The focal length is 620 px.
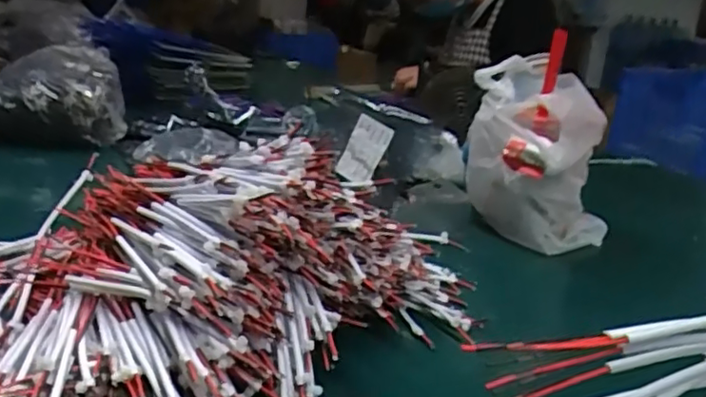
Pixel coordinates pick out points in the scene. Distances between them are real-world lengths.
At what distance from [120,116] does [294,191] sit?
599 millimetres

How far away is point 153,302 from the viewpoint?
0.329 m

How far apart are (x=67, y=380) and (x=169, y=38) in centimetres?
85.4

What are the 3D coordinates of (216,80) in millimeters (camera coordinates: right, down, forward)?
(-263, -228, 1196)

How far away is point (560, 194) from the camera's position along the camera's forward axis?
62.3cm

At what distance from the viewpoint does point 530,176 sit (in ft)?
1.980

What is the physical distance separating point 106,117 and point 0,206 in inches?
7.14

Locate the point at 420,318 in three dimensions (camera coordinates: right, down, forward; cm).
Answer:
(5.3, 9.4, 48.7)

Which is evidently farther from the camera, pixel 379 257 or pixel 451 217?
pixel 451 217

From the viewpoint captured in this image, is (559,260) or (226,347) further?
(559,260)

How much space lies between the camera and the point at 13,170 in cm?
77.9

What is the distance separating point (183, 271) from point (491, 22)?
1.097 metres

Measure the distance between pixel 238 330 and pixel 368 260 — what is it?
14.6 centimetres

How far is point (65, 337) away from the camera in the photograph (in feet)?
1.093

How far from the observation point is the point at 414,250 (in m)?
0.498

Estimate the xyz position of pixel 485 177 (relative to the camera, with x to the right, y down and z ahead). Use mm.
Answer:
(141, -23, 661)

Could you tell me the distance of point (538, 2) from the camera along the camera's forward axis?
1.250 meters

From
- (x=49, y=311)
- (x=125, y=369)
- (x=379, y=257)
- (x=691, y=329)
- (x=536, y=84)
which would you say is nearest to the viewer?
(x=691, y=329)

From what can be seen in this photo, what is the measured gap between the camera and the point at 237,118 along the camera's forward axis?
38.70 inches

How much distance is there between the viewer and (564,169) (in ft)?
1.940

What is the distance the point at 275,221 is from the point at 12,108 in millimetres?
619

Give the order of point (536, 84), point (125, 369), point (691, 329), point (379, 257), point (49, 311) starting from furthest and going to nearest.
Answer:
point (536, 84), point (379, 257), point (49, 311), point (125, 369), point (691, 329)

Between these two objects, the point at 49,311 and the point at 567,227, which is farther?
the point at 567,227
